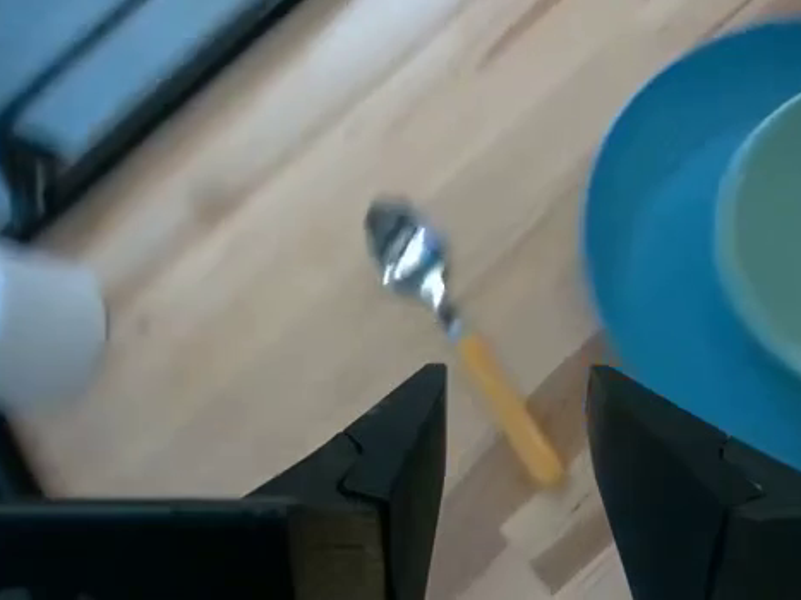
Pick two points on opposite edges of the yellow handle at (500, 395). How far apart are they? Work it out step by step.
Actual span ≈ 9.7 cm
Edge pixels: (463, 335), (555, 484)
Span in the image = √((555 - 463)² + (484 - 335)²) = 175 px
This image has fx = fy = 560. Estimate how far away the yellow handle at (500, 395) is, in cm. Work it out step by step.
Depth = focal length × actual span / span in the image = 560 × 9.7 / 175 = 31.0 cm
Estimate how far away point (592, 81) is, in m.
0.353
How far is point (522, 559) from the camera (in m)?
0.299
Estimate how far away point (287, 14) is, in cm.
40.6
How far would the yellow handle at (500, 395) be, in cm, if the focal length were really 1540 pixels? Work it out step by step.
Depth = focal length × actual span / span in the image = 1540 × 9.7 / 175 = 85.4 cm
